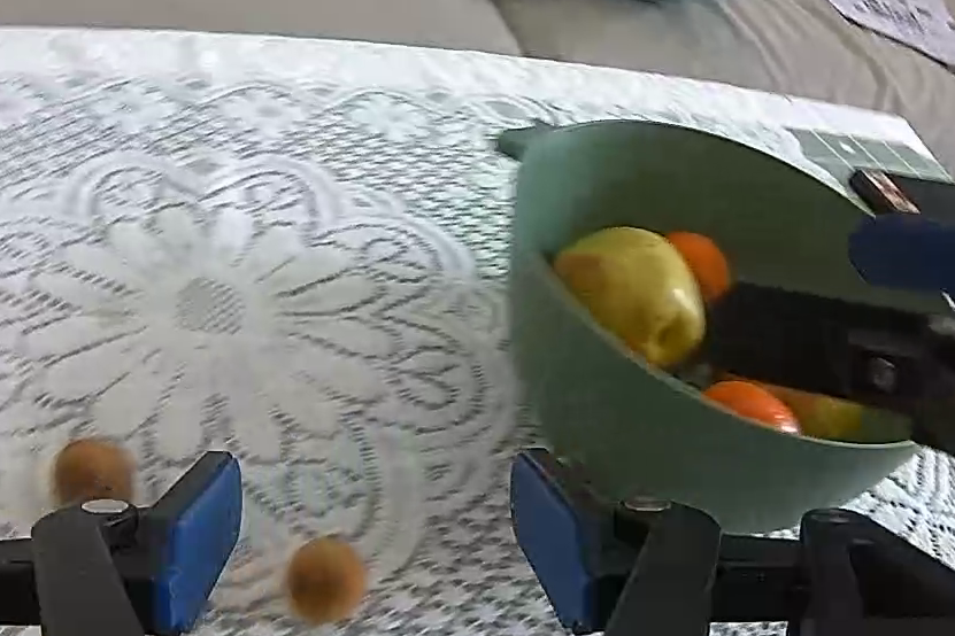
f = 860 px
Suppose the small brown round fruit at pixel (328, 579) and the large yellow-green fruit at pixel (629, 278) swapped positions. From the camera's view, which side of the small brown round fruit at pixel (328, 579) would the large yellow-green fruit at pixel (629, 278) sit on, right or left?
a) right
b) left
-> b) left
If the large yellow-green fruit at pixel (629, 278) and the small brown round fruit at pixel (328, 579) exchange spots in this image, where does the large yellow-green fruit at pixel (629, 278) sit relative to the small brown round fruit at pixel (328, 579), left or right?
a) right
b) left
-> b) left
